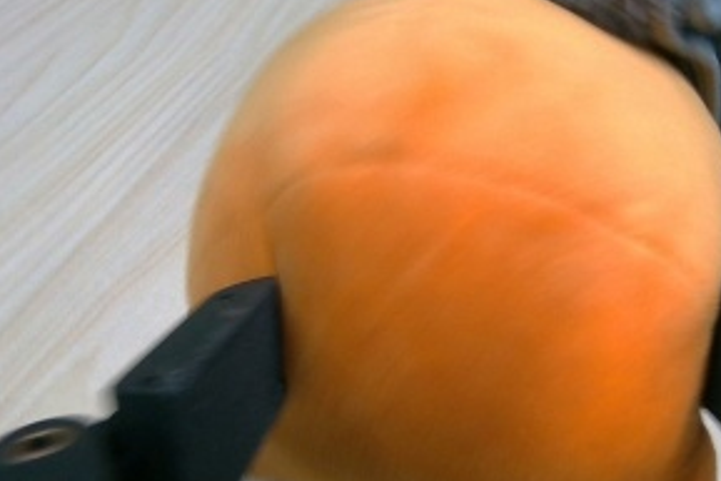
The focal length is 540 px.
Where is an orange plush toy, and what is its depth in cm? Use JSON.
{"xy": [475, 190], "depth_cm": 8.1}
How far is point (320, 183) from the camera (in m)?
0.085
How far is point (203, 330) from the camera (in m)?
0.073
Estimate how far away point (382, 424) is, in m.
0.086
